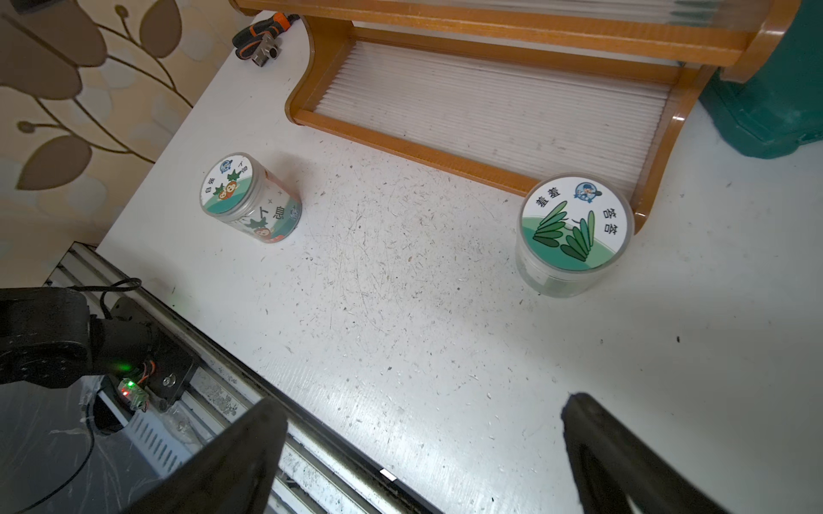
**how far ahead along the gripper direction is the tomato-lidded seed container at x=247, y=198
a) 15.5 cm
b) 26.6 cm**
b)

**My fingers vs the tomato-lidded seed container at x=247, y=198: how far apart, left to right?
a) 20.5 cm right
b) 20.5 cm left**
b)

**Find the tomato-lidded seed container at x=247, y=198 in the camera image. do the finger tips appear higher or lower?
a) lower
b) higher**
a)

